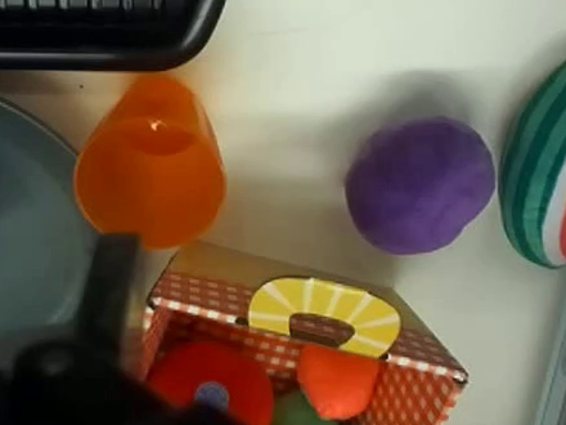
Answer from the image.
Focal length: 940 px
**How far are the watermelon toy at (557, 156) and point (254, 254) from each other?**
7.7 inches

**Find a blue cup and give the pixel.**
Not in the image

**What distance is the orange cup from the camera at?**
21.4 inches

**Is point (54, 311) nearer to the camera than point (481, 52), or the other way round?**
Point (481, 52)

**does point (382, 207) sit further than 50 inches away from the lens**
Nope

